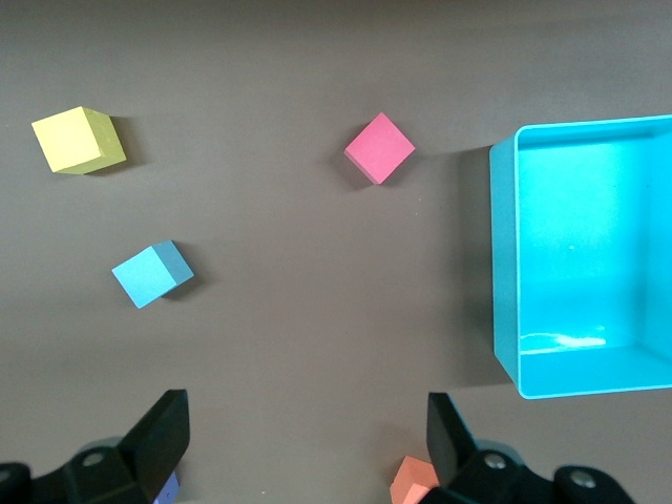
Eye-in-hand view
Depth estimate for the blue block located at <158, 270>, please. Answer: ~49.2 centimeters
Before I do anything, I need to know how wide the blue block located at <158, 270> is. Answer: ~7.9 centimeters
